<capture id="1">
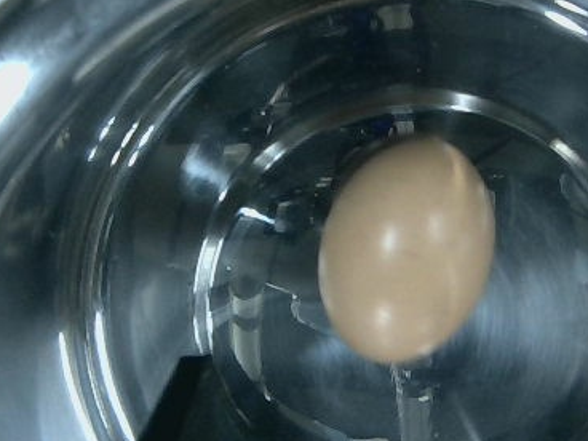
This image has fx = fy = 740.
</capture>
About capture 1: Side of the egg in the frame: right.
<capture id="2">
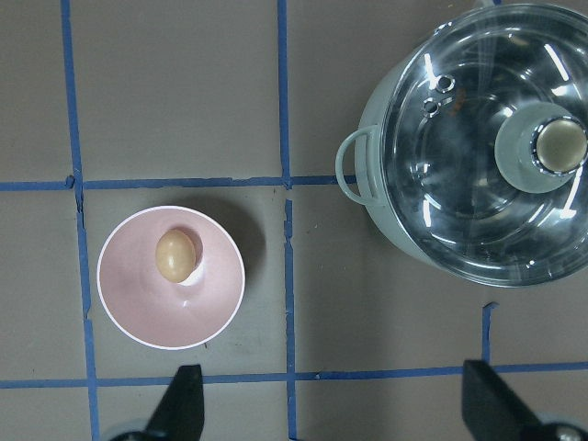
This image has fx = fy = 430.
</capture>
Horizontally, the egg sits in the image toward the left.
